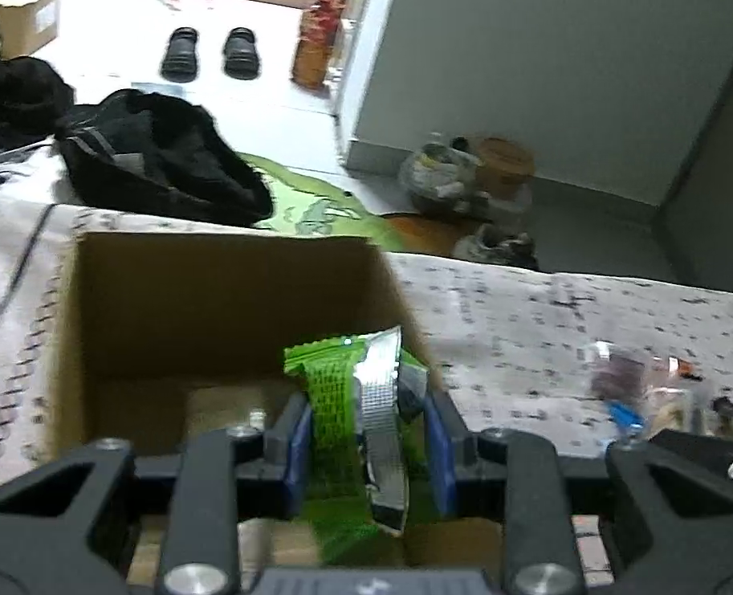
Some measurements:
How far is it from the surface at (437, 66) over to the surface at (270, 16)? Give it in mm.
I'd say 1083 millimeters.
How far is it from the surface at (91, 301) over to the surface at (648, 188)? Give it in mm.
I'd say 1558 millimeters.
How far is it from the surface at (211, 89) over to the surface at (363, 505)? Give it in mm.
I'd say 1575 millimeters.
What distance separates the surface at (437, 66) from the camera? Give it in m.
Looks like 1.237 meters.
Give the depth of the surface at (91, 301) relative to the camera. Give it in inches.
Approximately 10.4 inches.
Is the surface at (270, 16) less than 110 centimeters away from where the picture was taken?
no
